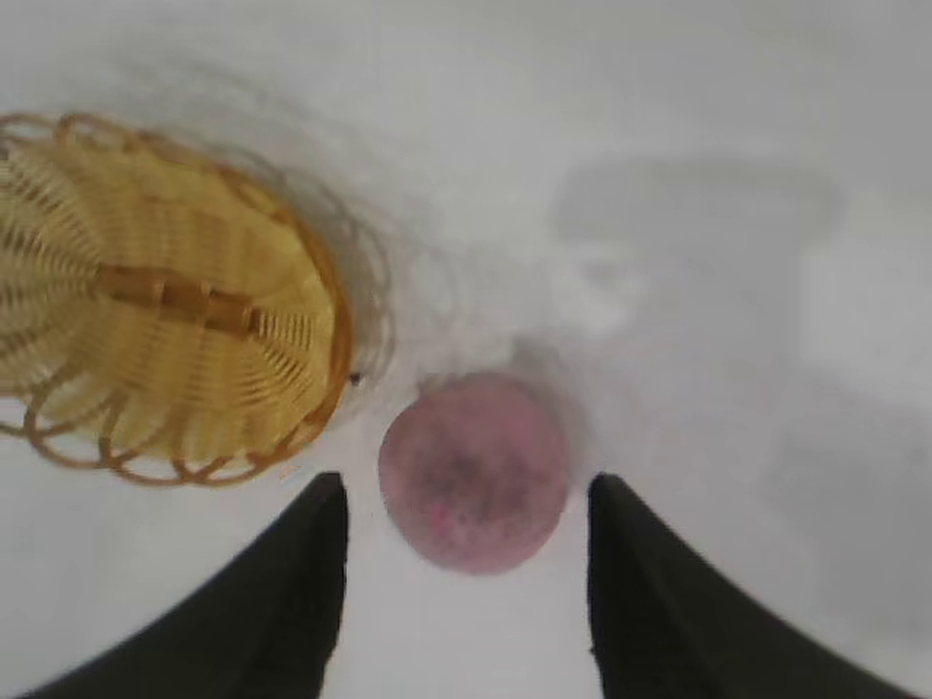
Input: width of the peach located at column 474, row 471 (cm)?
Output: Somewhere near 6.4 centimeters.
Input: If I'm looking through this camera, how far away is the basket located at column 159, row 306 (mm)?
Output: Around 277 millimeters.
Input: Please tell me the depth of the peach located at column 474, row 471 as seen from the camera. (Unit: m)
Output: Approximately 0.212 meters.
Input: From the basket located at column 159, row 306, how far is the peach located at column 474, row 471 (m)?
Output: Around 0.142 meters, point to point.
